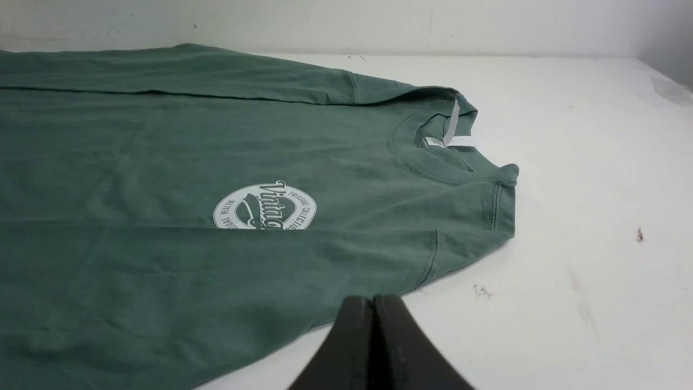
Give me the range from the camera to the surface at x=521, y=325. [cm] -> 29.5 centimeters
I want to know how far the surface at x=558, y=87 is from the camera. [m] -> 0.594 meters
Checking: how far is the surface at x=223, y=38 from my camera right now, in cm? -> 69.7 centimeters
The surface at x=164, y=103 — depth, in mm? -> 495 millimeters
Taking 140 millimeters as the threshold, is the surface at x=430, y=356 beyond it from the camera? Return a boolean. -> false
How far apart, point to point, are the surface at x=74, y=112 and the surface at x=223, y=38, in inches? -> 11.9 inches
